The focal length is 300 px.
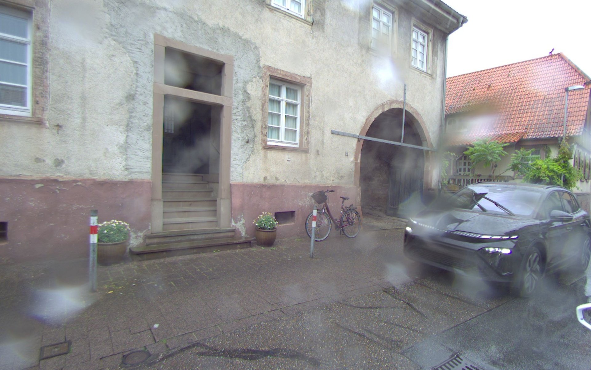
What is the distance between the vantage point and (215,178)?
6.58m

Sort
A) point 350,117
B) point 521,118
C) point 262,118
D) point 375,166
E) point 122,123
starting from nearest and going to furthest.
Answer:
point 122,123, point 262,118, point 350,117, point 375,166, point 521,118

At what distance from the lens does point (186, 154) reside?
7532 mm

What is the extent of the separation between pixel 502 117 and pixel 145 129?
21006 mm

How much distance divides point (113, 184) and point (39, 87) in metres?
1.62

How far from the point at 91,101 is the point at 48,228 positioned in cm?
195

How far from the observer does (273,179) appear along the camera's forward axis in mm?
6840

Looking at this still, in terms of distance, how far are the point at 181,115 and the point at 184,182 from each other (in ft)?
5.31

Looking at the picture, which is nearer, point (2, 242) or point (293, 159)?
point (2, 242)

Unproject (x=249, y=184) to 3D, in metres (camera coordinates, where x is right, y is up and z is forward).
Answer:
(-1.02, 0.05, 6.40)

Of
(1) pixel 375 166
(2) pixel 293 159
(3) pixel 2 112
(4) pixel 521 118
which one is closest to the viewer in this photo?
(3) pixel 2 112

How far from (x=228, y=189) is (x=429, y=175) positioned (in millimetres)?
7781

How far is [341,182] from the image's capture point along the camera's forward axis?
8.12m

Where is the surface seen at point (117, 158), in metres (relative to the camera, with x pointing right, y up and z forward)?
(-2.98, 0.45, 5.00)

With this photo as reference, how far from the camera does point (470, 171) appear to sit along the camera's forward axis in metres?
18.3

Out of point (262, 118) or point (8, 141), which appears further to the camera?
point (262, 118)

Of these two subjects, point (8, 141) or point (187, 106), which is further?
point (187, 106)

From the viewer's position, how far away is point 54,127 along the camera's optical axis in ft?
14.8

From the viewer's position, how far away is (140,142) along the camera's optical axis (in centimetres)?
519

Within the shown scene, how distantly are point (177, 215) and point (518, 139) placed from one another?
754 inches

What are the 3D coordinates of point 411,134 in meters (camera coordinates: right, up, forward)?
(4.31, 1.91, 11.50)

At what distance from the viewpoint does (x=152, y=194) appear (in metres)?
5.37

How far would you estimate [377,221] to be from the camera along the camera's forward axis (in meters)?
10.3
